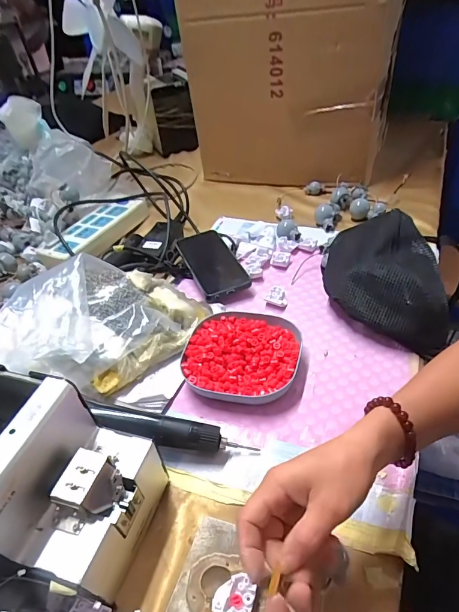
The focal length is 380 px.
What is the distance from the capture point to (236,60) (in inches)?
37.75

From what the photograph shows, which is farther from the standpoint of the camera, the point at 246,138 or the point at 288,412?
the point at 246,138

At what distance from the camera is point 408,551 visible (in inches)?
11.29

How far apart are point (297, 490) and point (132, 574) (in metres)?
0.185

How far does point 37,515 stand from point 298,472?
8.14 inches

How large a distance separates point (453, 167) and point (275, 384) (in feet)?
3.792

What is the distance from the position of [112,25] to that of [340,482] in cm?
109.8

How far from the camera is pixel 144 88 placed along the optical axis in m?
1.177

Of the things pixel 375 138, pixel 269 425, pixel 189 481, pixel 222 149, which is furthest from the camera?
pixel 222 149

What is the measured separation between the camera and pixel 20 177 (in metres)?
1.106

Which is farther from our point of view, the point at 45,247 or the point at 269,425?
the point at 45,247

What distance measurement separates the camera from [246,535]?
22.7cm

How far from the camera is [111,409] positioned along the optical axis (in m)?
0.396

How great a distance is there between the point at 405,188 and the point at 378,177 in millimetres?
242

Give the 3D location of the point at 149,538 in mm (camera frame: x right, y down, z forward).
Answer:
(-76, 219, 321)

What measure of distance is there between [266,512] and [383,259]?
1.293 ft

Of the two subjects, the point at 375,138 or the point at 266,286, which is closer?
the point at 266,286

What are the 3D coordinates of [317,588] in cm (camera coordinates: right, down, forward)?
(6.8, 21.9, 25.4)

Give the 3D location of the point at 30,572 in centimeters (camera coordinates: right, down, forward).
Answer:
(-14.3, 19.1, 24.0)

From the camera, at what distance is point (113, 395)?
0.451 m

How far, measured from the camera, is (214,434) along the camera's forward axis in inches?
15.11

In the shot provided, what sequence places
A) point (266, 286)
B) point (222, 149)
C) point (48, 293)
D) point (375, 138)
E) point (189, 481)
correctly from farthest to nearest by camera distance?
point (222, 149)
point (375, 138)
point (266, 286)
point (48, 293)
point (189, 481)

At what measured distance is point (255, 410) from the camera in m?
0.429
